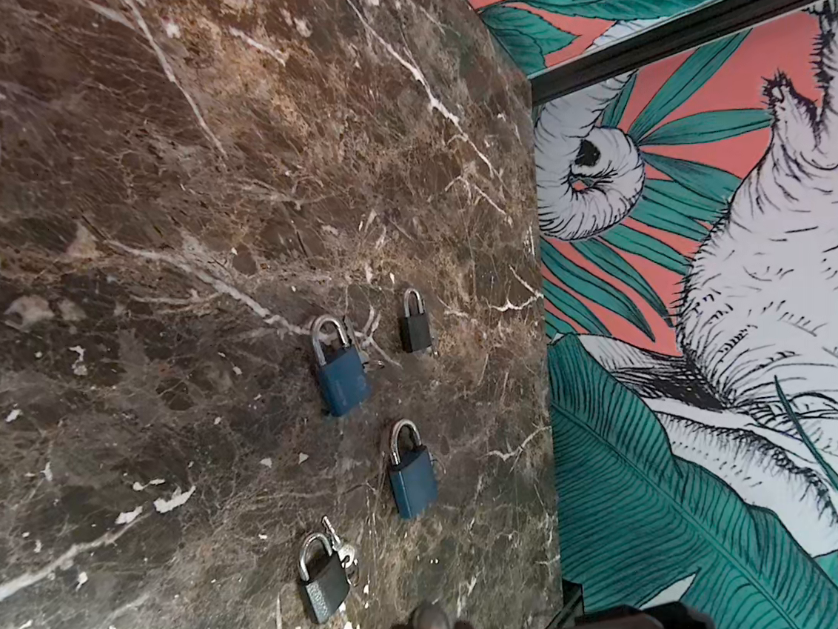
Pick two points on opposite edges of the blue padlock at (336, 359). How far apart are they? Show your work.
Real span ≈ 6.4 cm
Edge pixels: (325, 315), (350, 410)
Span in pixels = sqrt((350 - 325)^2 + (410 - 315)^2) = 98 px
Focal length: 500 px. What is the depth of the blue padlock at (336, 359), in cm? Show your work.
Depth = focal length * real span / span in pixels = 500 * 6.4 / 98 = 32.7 cm
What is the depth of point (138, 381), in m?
0.240
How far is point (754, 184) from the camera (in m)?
0.642
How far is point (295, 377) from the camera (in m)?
0.323
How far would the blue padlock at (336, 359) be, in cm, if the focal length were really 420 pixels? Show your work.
Depth = focal length * real span / span in pixels = 420 * 6.4 / 98 = 27.4 cm
